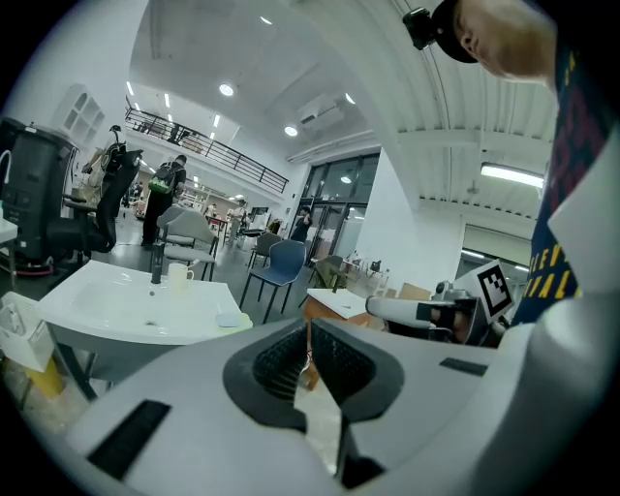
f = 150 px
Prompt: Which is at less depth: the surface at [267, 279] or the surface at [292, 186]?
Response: the surface at [267, 279]

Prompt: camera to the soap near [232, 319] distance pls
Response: 0.48 m

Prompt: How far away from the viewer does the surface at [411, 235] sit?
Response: 2.85 m

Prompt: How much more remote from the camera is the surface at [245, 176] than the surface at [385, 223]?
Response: 2.03 m

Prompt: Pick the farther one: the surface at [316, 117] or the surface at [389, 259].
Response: the surface at [316, 117]

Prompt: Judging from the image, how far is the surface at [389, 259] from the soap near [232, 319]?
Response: 3.39 m

